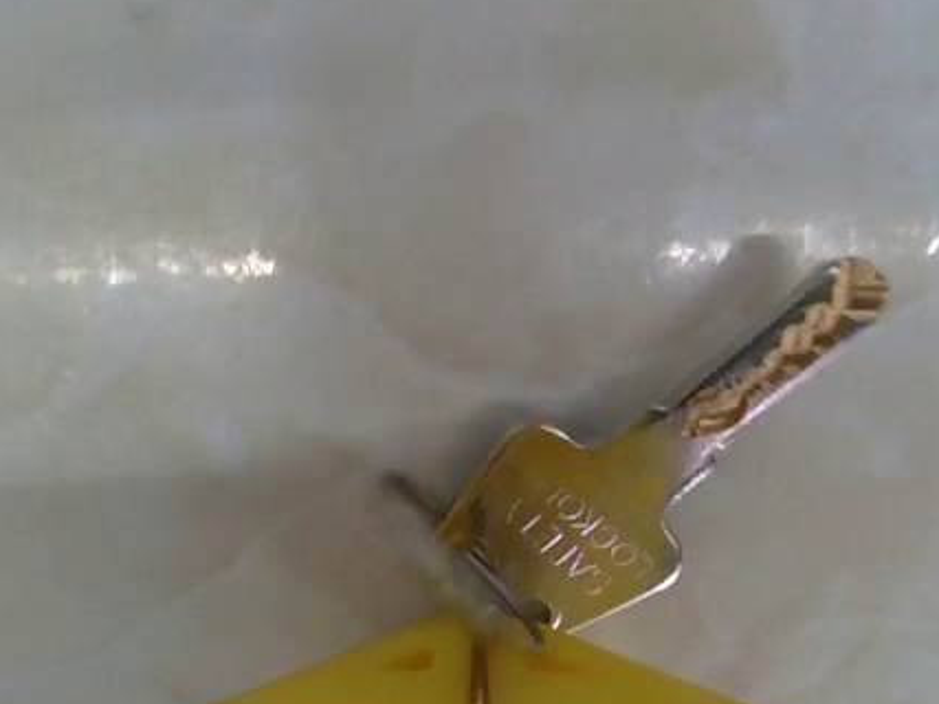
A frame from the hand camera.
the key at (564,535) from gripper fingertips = 1.8 centimeters
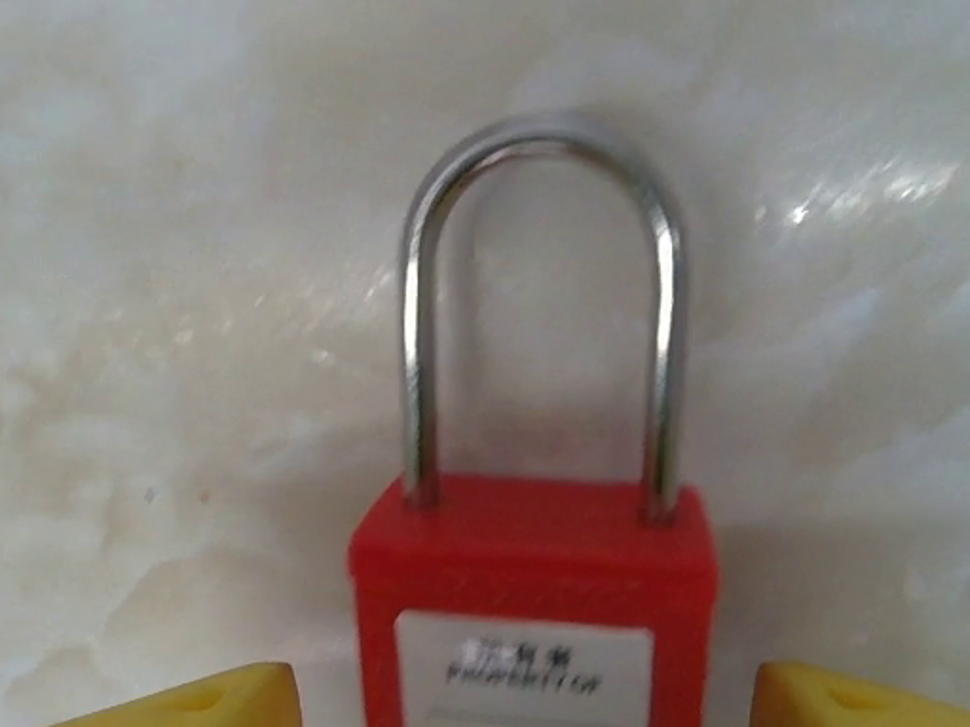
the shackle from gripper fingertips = 6.7 centimeters
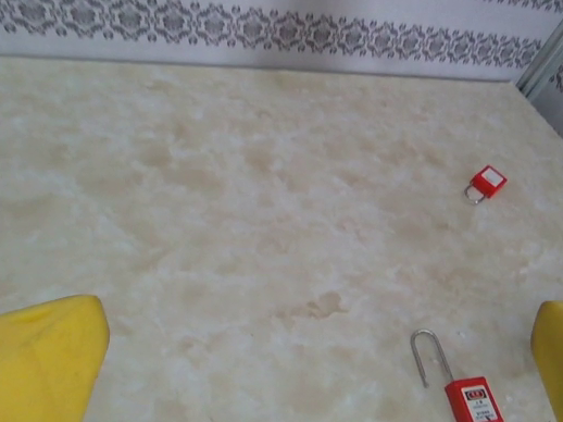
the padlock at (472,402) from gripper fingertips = 39.7 centimeters
